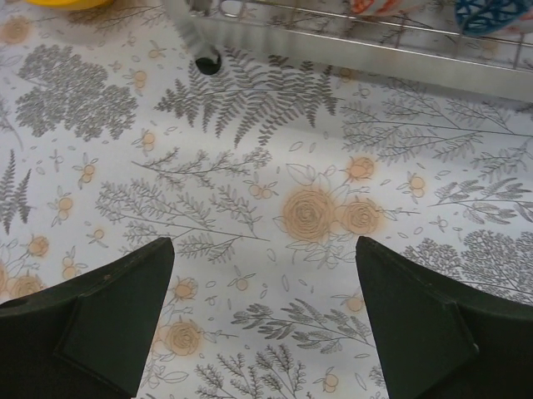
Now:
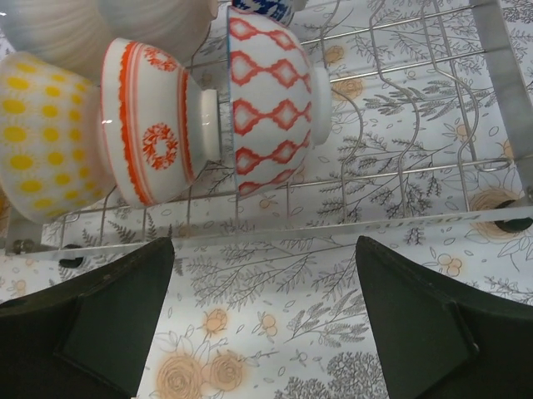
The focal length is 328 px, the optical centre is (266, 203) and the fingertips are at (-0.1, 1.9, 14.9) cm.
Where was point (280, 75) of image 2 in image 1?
out of view
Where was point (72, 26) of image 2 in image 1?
out of view
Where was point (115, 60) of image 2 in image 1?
out of view
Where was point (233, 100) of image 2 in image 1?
out of view
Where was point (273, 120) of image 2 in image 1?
out of view
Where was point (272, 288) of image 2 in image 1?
[429, 154]
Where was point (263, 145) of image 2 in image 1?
out of view
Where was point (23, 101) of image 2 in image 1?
out of view
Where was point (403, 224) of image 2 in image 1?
out of view
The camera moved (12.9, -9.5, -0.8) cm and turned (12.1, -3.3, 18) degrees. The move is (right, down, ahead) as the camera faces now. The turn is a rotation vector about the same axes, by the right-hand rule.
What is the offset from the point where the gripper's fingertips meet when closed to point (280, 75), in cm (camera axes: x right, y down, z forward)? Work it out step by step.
Same point in image 1: out of view, so can't triangulate
Estimated depth ≈ 16.0 cm
Right of the camera = (x - centre x) × depth / focal length = (280 - 266) × 16.0 / 328 = 0.7 cm
Down from the camera = (y - centre y) × depth / focal length = (75 - 203) × 16.0 / 328 = -6.2 cm
From the fingertips = (right, down, depth) - fingertips = (0.7, -6.2, 16.0) - (-0.1, 1.9, 14.9) = (0.8, -8.1, 1.1) cm
Would the fingertips close on that exact spot? no
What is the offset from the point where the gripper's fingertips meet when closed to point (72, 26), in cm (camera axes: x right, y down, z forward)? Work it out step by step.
Same point in image 1: out of view, so can't triangulate
Estimated depth ≈ 23.6 cm
Right of the camera ≈ -14.2 cm
Down from the camera ≈ -12.9 cm
From the fingertips = (right, down, depth) - fingertips = (-14.2, -12.9, 23.6) - (-0.1, 1.9, 14.9) = (-14.1, -14.8, 8.7) cm
Would the fingertips close on that exact spot? no
